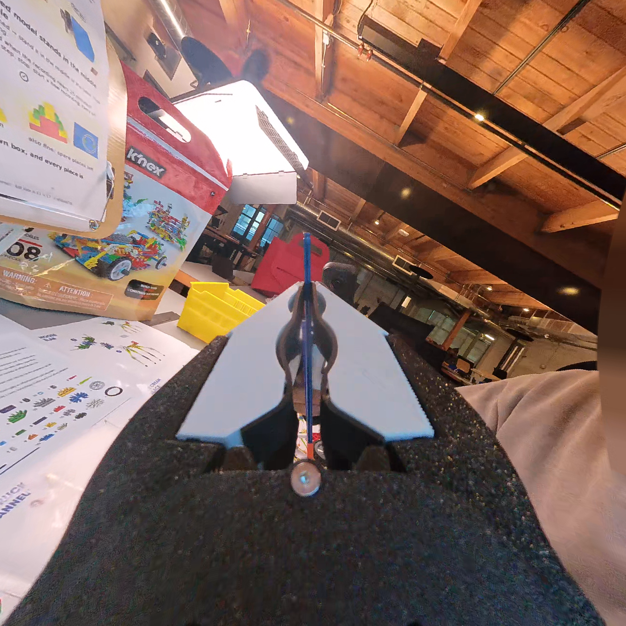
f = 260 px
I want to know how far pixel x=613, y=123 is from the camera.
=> It's about 224.5 centimeters away.
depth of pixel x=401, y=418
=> Roughly 6.8 centimeters from the viewpoint.
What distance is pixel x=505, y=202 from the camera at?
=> Roughly 378.8 centimeters.
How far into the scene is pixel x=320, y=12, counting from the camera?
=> I'd estimate 236.4 centimeters.
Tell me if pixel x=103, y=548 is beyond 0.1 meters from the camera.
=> No
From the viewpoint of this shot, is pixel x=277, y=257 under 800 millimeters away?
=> No
